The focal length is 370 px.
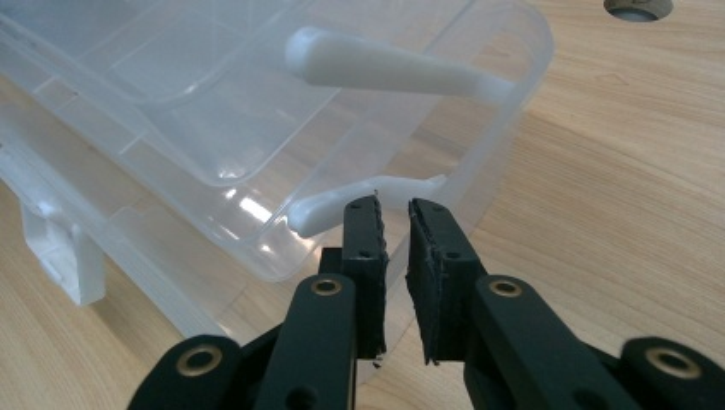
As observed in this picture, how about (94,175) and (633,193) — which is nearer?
(633,193)

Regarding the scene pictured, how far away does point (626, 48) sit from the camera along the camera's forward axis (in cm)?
28.6

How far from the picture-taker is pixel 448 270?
7.6 cm

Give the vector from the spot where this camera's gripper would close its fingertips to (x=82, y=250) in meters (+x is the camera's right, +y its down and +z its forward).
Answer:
(-0.134, 0.014, 0.054)

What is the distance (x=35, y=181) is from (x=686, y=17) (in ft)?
1.459

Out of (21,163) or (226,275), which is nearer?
(21,163)

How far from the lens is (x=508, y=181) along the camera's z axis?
0.238 metres

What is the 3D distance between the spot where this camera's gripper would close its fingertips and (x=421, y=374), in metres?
0.109

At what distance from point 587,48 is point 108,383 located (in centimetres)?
40.1

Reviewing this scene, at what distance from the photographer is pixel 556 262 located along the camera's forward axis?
0.205 meters

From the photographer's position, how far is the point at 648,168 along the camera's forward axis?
0.227 metres

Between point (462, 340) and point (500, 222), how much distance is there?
0.159 metres

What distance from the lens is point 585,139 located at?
246 millimetres

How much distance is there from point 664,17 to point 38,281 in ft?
1.669

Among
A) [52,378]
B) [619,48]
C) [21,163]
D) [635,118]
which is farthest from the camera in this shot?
[619,48]

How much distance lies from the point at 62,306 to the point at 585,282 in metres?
0.317

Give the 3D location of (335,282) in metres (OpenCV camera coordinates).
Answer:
(-0.005, 0.015, 0.073)

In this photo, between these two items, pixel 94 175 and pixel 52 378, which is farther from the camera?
pixel 94 175

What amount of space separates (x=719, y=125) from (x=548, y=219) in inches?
5.21

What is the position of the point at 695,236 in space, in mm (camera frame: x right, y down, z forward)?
(181, 17, 201)

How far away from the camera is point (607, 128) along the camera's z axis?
0.248 meters

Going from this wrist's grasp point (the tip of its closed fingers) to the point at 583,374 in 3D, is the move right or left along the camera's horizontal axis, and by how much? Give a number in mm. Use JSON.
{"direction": "right", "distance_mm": 21}

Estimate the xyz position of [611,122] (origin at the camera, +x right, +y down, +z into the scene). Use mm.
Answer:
(169, -56, 250)

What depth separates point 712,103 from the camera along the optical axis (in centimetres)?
24.5

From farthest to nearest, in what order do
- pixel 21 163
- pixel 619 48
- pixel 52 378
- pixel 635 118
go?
1. pixel 619 48
2. pixel 635 118
3. pixel 52 378
4. pixel 21 163

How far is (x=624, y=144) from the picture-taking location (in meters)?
0.239

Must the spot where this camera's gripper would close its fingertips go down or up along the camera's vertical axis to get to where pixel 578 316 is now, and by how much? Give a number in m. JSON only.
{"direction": "down", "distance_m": 0.051}
